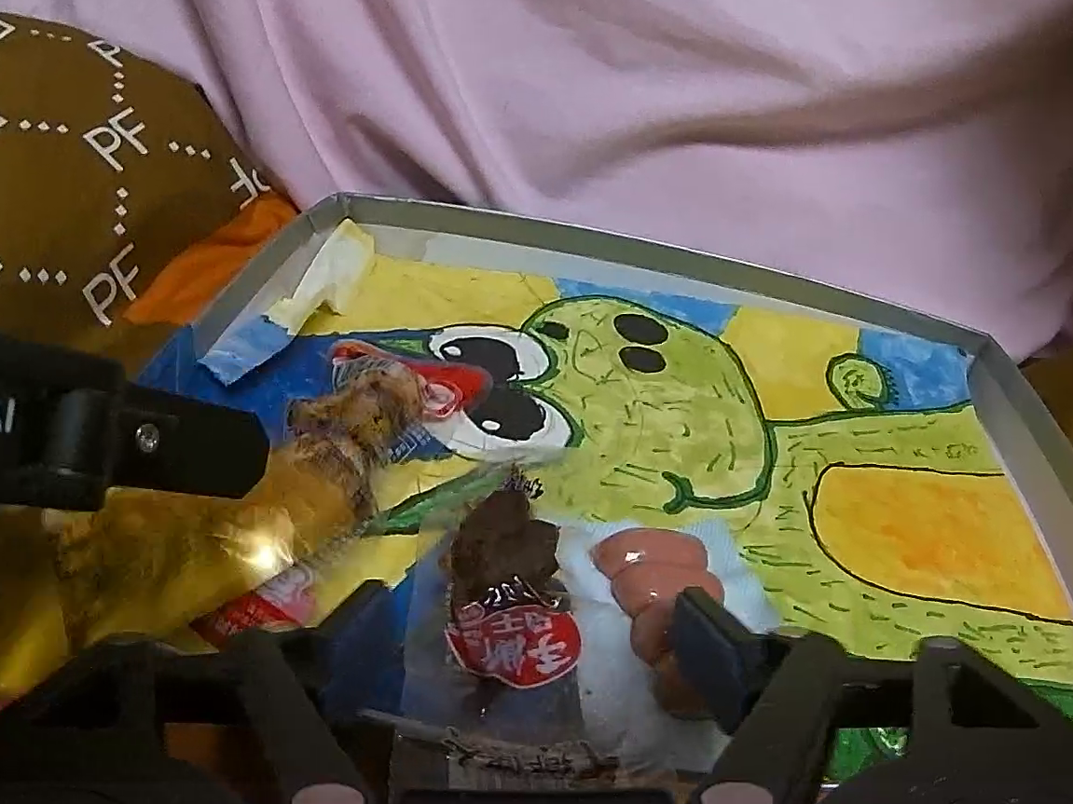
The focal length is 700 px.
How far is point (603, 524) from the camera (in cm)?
21.4
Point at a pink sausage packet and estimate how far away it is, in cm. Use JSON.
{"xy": [646, 569], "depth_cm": 18.3}
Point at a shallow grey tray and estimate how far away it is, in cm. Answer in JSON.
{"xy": [1030, 426], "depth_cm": 26.5}
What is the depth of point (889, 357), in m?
0.318
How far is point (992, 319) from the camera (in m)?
0.324
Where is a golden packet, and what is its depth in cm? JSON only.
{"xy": [199, 537], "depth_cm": 14.6}
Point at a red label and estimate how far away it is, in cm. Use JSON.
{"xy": [513, 620], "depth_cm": 15.3}
